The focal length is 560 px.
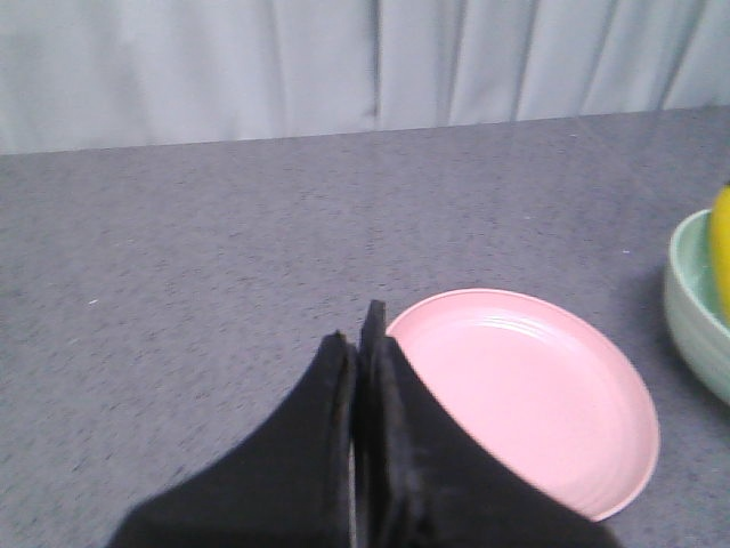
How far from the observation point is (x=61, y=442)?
39.1cm

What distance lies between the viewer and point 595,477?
37.4cm

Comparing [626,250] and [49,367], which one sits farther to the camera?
[626,250]

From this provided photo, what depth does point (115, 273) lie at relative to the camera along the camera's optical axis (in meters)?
0.52

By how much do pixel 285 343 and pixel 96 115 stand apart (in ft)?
1.24

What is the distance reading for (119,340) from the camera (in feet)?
1.51

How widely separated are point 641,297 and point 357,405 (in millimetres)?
472

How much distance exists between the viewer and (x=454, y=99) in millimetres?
721

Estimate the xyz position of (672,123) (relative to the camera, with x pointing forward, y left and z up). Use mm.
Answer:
(761, -413, 168)

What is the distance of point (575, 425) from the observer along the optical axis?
0.41 metres

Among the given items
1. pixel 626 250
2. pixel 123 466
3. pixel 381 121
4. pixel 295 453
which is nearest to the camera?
pixel 295 453

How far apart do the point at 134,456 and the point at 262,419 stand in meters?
0.09

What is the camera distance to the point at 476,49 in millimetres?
680

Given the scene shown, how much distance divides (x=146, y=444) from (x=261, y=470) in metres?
0.37

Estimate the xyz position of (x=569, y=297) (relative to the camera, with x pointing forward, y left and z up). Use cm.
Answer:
(51.0, -18.5, -4.4)

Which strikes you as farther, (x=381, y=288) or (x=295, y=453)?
(x=381, y=288)

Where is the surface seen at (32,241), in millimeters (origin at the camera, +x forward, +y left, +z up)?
(546, 323, 7)

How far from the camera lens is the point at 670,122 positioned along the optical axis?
764 mm

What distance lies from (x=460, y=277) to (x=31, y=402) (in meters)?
0.36

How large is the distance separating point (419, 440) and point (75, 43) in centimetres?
64.2

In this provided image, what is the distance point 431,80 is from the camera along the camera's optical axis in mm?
692

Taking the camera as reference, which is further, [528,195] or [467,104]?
[467,104]

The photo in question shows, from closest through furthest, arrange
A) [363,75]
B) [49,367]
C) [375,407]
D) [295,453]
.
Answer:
[295,453] → [375,407] → [49,367] → [363,75]
